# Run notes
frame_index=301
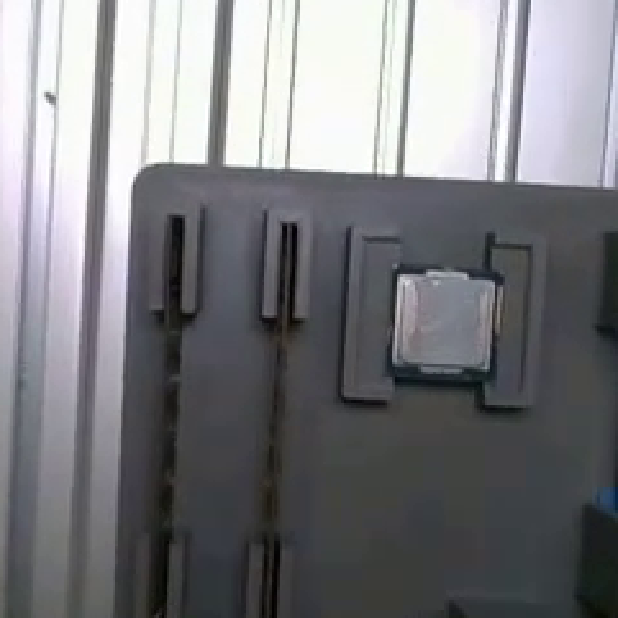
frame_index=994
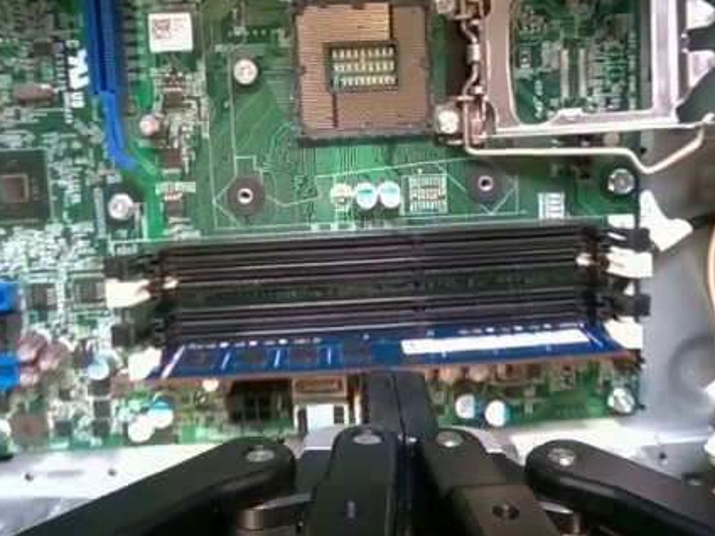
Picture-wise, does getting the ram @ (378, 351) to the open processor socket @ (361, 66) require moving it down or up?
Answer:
up
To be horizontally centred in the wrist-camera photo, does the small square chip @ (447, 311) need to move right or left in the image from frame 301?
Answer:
left
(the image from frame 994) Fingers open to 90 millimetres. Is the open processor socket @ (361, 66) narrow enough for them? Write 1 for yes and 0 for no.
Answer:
1
